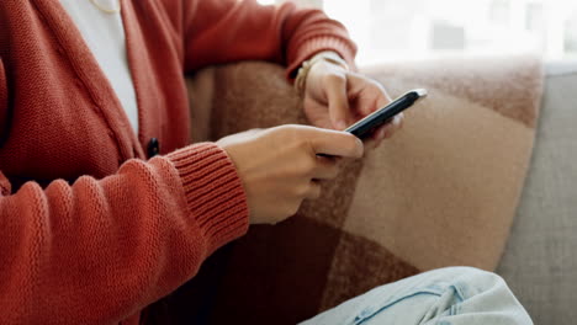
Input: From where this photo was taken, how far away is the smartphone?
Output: 33.9 in.
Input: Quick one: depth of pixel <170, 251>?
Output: 32.0 in.
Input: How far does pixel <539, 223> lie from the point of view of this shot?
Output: 39.0 in.
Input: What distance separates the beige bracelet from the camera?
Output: 43.1 in.
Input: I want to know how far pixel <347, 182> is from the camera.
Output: 41.1 in.
